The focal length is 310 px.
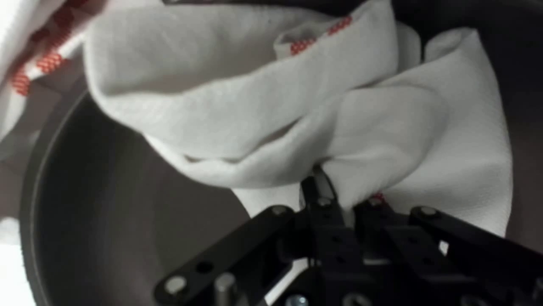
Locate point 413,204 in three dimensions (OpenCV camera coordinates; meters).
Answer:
(0.066, 0.024, 0.145)

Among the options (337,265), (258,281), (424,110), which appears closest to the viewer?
(337,265)

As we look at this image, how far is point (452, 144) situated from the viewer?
0.142 metres

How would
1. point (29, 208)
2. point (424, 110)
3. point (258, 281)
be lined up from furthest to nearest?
1. point (29, 208)
2. point (424, 110)
3. point (258, 281)

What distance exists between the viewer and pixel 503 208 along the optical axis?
146 mm

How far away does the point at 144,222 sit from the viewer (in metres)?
0.210

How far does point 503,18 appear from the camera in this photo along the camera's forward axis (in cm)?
14.7

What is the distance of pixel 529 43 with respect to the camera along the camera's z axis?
149 mm

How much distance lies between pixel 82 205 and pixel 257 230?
0.144 m

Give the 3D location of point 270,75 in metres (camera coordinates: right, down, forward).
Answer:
(0.000, -0.033, 0.128)

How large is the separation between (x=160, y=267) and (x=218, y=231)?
0.177 ft

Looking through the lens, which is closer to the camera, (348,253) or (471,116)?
(348,253)

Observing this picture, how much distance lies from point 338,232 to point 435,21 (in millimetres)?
118

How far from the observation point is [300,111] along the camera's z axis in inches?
5.39

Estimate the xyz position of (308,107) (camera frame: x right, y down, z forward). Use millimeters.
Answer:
(16, -20, 137)

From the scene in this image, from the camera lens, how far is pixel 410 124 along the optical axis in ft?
0.439

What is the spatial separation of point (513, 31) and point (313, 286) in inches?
6.06

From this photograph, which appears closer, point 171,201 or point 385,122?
point 385,122

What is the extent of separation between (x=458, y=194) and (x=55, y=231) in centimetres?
22.6

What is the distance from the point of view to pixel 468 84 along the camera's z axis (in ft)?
0.451

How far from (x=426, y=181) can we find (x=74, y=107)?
18.2 cm

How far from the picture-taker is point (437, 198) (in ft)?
0.477

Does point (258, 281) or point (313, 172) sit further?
point (313, 172)
